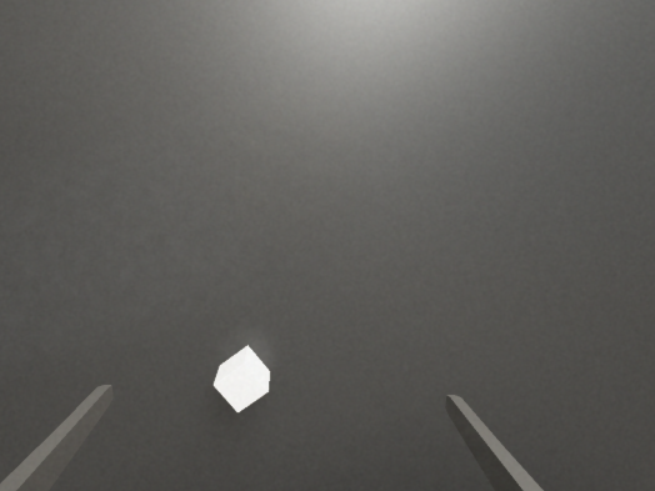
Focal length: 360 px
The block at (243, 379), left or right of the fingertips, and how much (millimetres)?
Roughly 26 millimetres to the left.
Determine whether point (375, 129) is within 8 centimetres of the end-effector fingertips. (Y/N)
N
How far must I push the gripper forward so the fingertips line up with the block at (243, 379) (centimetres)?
12.4 centimetres ahead.
